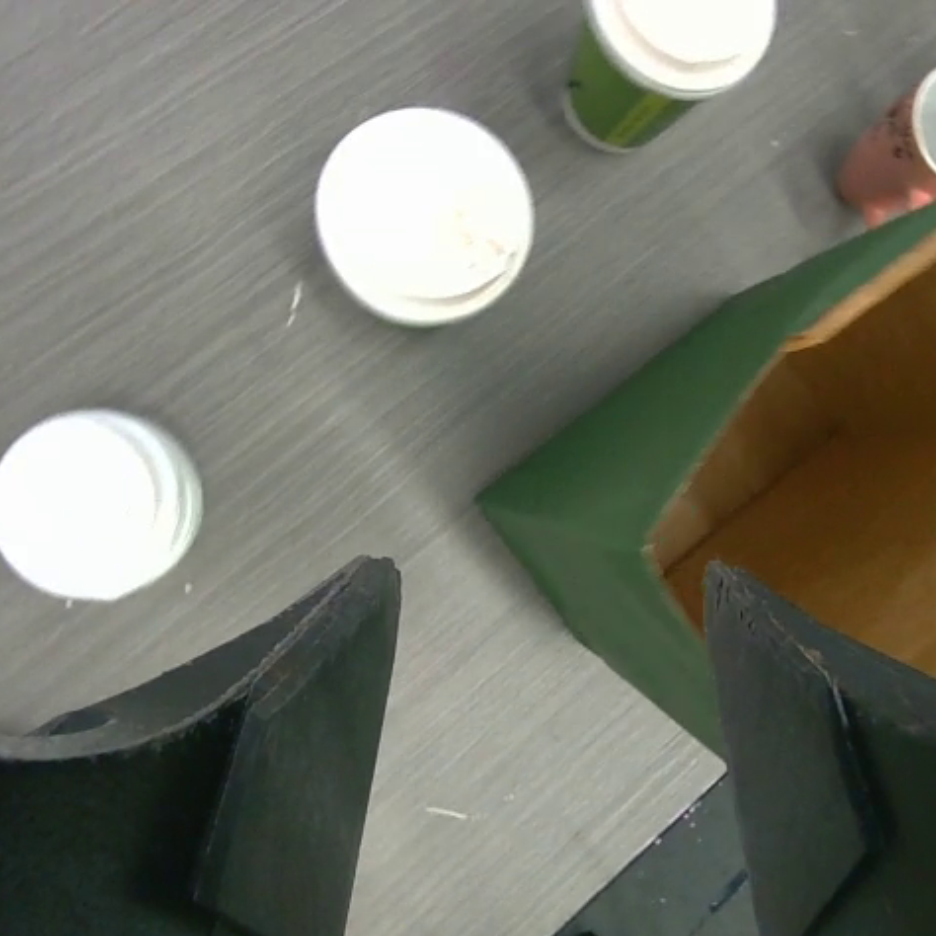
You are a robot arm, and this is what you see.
does the pink mug near column 931, row 135 fall within 0.19 m of gripper tips
(yes/no) no
my fingertips and the white lid near column 662, row 56, less than 0.5 m apart? (yes/no) yes
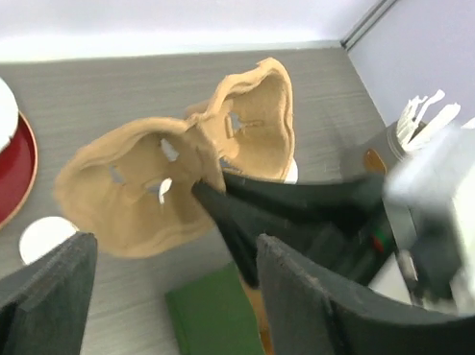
does the pulp cup carrier near column 136, row 190 fall within 0.082 m of gripper tips
(yes/no) no
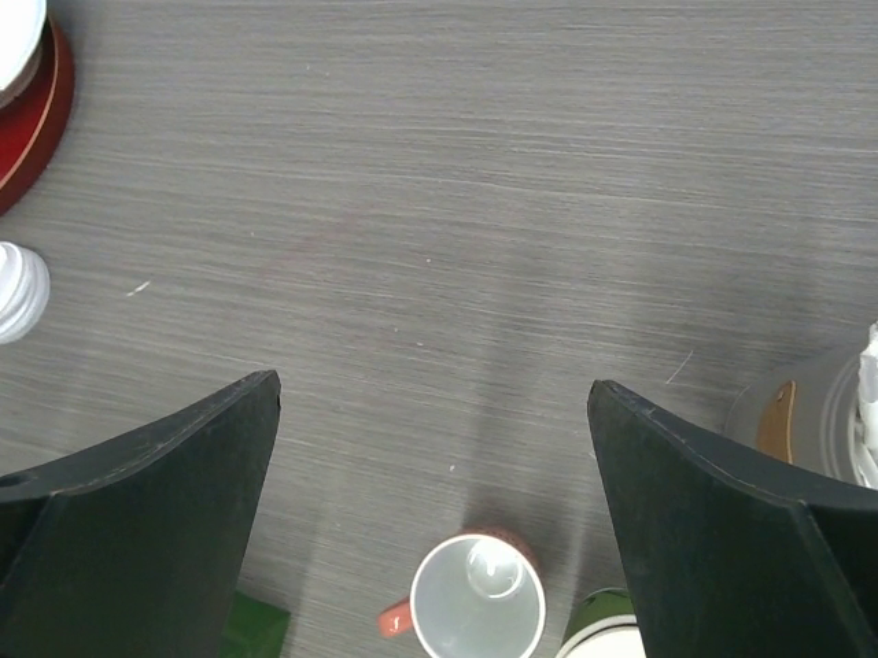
does the grey holder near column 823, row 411 fall within 0.07 m of gripper tips
(yes/no) no
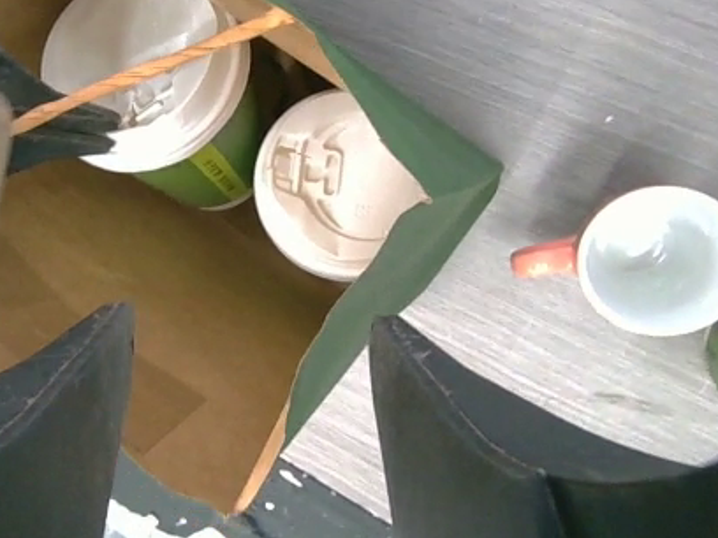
does the pink-handled mug near column 660, row 261 fall within 0.72 m of gripper tips
(yes/no) yes
